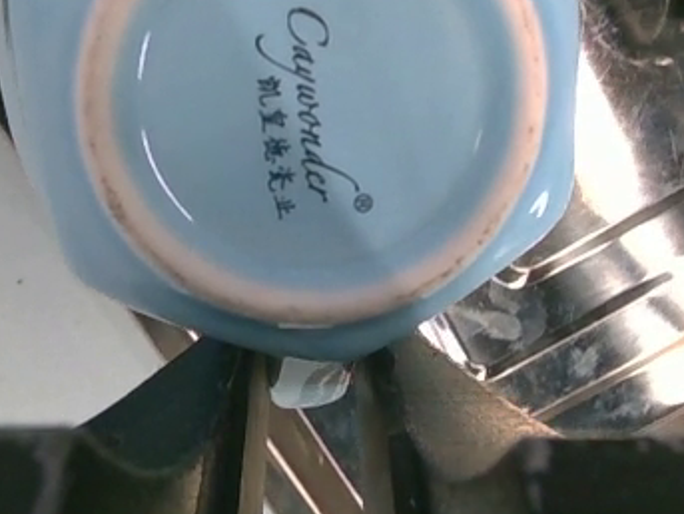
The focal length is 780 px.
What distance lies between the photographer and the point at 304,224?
0.089m

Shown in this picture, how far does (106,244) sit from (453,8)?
46 mm

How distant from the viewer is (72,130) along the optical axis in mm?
83

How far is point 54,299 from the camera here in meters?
0.200

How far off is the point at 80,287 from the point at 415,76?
0.464ft

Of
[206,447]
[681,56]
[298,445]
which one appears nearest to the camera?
[206,447]

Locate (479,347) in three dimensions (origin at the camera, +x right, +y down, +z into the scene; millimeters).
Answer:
(39, 25, 225)

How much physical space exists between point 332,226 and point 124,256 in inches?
0.94

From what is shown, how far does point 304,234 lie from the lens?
89mm

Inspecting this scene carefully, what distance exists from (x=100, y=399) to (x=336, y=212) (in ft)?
0.482

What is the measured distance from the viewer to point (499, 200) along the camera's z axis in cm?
8.9

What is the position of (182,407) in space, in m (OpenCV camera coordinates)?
(-0.018, 0.016, 0.087)

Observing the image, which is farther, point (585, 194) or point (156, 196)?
point (585, 194)

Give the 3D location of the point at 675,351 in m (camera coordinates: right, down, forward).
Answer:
(0.099, 0.028, 0.236)

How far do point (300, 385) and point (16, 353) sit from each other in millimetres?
112

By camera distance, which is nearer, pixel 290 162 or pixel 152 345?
pixel 290 162

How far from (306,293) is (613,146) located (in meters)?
0.144

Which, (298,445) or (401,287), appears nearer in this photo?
(401,287)

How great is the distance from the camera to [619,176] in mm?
212

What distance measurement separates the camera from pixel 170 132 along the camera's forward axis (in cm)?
8.3

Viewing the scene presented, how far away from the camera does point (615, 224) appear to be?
21.7cm

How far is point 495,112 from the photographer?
0.085m

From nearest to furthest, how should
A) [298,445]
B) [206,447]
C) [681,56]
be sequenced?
[206,447]
[681,56]
[298,445]
